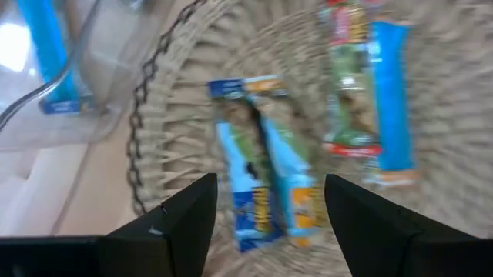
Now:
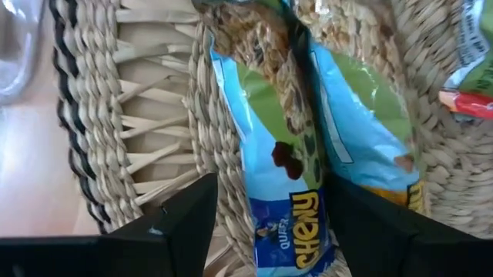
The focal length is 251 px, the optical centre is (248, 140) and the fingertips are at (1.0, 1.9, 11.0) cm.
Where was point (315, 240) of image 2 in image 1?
[268, 215]
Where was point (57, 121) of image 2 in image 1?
[124, 152]
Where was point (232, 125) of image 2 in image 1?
[223, 157]
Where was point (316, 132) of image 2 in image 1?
[267, 159]
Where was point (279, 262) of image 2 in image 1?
[247, 227]
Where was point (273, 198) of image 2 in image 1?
[243, 190]
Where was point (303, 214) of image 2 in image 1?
[259, 199]
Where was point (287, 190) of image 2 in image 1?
[250, 185]
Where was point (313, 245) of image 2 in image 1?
[268, 218]
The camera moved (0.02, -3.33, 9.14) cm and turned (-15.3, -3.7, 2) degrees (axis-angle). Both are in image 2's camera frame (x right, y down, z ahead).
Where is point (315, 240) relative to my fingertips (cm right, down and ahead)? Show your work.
In image 1: (268, 215)
Lens distortion: small
Without the rotation = (268, 215) rotated by (15.3, 3.7, -2) degrees = (285, 145)
Parallax in y = 145 − 240 = -95 px
Pixels from centre = 145 − 140 = 5 px
Depth = (focal length × move down − pixels from centre × move ahead) / parallax = (251 × (-3.33) − 5 × 9.14) / (-95) = (-835.83 − 45.7) / (-95) = -881.53 / (-95) = 9.3 cm
Right of the camera = (x − centre x) × depth / focal length = (315 − 248) × 9.3 / 251 = 2.5 cm
Down from the camera = (y − centre y) × depth / focal length = (240 − 140) × 9.3 / 251 = 3.7 cm
Offset = (right, down, depth) − fingertips = (2.5, 3.7, 9.3) − (1.0, 1.9, 11.0) = (1.5, 1.8, -1.7) cm
If I closed now, would that point be between the fingertips? maybe
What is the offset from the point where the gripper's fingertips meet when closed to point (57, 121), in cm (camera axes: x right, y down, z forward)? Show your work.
In image 1: (124, 152)
Lens distortion: small
Without the rotation = (124, 152) rotated by (15.3, 3.7, -2) degrees = (141, 89)
Parallax in x = 141 − 57 = 84 px
Pixels from centre = 141 − 248 = -107 px
Depth = (focal length × move right − pixels from centre × move ahead) / parallax = (251 × 0.02 − (-107) × 9.14) / 84 = (5.02 − (-977.98)) / 84 = 983 / 84 = 11.7 cm
Right of the camera ≈ -9.1 cm
Down from the camera ≈ -0.9 cm
Offset = (right, down, depth) − fingertips = (-9.1, -0.9, 11.7) − (1.0, 1.9, 11.0) = (-10.1, -2.8, 0.7) cm
If I closed now, would that point be between the fingertips? no
